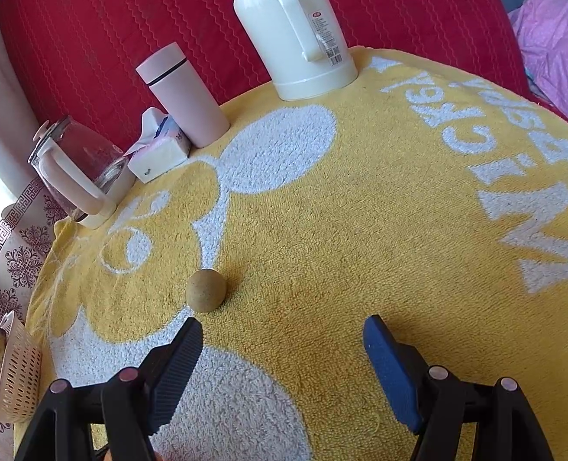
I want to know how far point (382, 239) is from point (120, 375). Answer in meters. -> 0.143 m.
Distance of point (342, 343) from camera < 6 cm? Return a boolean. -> False
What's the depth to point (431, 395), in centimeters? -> 6.0 cm.
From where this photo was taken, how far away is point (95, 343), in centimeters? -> 19.3 cm.
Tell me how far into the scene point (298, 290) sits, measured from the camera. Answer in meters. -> 0.147 m.
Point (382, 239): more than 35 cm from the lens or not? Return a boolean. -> False
